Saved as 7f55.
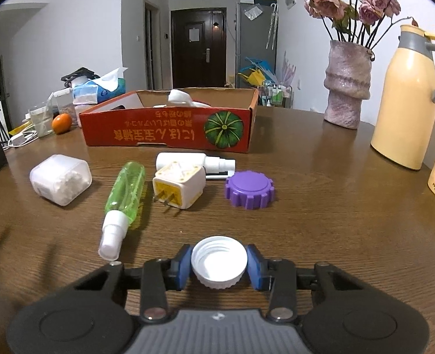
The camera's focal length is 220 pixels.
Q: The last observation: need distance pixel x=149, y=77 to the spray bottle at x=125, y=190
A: 3.79 m
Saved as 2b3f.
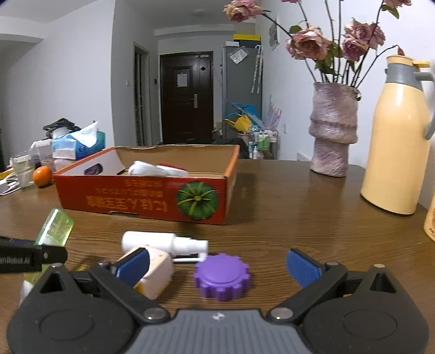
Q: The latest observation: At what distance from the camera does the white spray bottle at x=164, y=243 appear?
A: 0.22 m
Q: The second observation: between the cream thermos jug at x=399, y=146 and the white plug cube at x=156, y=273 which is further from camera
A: The cream thermos jug
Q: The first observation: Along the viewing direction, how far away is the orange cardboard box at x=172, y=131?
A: 0.33 m
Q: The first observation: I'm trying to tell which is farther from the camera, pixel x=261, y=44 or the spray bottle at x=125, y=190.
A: Pixel x=261, y=44
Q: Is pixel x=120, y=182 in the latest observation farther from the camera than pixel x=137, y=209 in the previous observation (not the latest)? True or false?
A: True
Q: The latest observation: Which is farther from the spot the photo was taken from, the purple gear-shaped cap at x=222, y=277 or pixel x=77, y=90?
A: Pixel x=77, y=90
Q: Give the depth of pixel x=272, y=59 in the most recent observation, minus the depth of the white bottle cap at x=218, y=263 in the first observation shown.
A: 2.02 m
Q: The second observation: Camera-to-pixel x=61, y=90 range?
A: 2.31 m
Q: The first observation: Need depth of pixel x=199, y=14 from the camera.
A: 3.64 m
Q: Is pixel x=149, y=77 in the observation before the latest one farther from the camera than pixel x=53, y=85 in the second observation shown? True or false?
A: True
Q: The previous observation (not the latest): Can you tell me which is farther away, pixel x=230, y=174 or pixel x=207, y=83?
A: Pixel x=207, y=83
